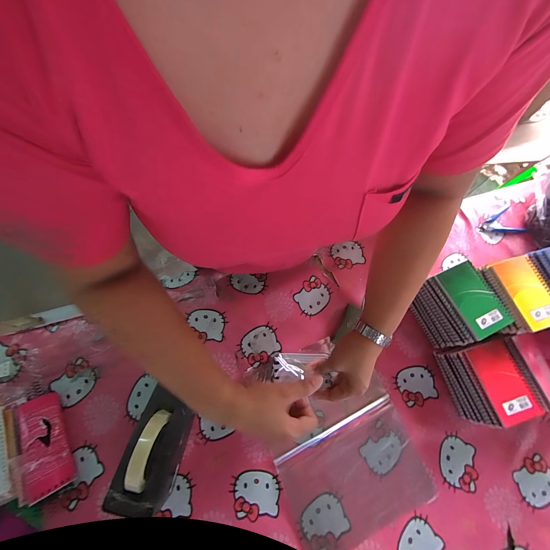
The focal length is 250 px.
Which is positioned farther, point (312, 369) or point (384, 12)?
point (312, 369)

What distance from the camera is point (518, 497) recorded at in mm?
459

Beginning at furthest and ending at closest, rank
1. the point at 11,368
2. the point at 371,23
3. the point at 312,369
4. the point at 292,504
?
the point at 11,368 > the point at 292,504 > the point at 312,369 > the point at 371,23

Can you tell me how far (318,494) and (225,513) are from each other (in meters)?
0.164

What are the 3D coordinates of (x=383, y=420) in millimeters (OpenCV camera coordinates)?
(213, 285, 493)

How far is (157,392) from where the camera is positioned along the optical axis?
0.441m

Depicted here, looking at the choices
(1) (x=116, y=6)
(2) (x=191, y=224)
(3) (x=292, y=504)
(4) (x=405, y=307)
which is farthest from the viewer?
(3) (x=292, y=504)

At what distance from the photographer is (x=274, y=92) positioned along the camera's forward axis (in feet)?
0.526

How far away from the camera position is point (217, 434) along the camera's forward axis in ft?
1.563

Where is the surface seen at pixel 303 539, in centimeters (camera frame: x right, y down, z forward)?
(4.8, 44.9, 42.6)

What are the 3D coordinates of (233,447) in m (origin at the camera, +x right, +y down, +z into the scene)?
(-0.078, 0.323, 0.469)

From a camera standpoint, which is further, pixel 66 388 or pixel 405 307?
pixel 66 388

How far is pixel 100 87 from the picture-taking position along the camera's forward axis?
0.411 feet

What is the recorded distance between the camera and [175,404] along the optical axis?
432mm

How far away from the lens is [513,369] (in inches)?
18.34

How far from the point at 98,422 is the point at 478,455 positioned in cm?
72.1

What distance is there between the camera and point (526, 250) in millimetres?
626

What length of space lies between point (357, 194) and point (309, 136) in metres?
0.072

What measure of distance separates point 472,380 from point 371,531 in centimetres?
32.0

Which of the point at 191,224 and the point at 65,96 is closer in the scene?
the point at 65,96

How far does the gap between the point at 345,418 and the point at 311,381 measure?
0.232 metres

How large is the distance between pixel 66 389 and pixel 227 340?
1.032ft

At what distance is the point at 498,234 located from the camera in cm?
65.2
